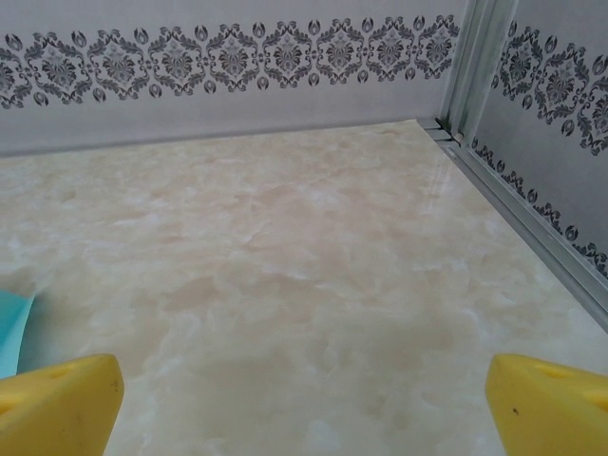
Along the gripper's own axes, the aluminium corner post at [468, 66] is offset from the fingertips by 17 cm to the right, 6 cm up and 35 cm forward.
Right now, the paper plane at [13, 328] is 21 cm from the gripper tips.
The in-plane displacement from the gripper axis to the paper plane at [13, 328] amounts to 17 cm to the left and 7 cm down.
